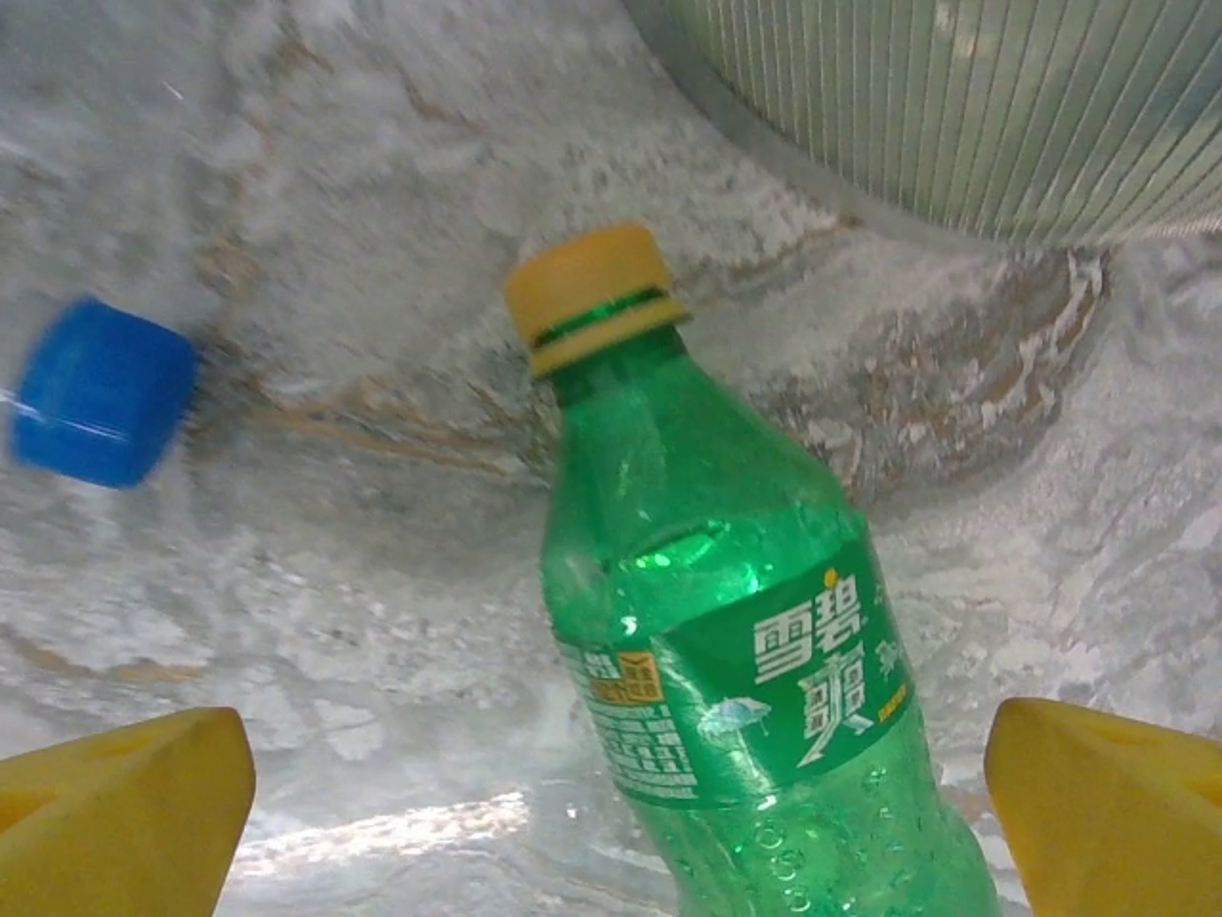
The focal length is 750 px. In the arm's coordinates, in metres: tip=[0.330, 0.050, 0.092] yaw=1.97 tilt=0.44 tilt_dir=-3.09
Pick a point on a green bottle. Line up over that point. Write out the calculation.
Green bottle: at (715, 593)
Where the gripper would land: (593, 673)
Offset right in the image ≈ 0.018 m
Offset up in the image ≈ 0.014 m
Image right, in the arm's axes = (cos(yaw), sin(yaw)) = (cos(1.97), sin(1.97)) = (-0.389, 0.921)
Image up, in the arm's axes = (-sin(yaw), cos(yaw)) = (-0.921, -0.389)
Move = offset right × image right + offset up × image up = 0.018 × (-0.389, 0.921) + 0.014 × (-0.921, -0.389) = (-0.020, 0.011) m
Target = tip + move = (0.330, 0.050) + (-0.020, 0.011) = (0.310, 0.061) m
Length of the move = √((-0.020)² + 0.011²) = 0.023 m
Lined up to begin with (within 0.02 m)? 0.023 ≥ 0.02, so no
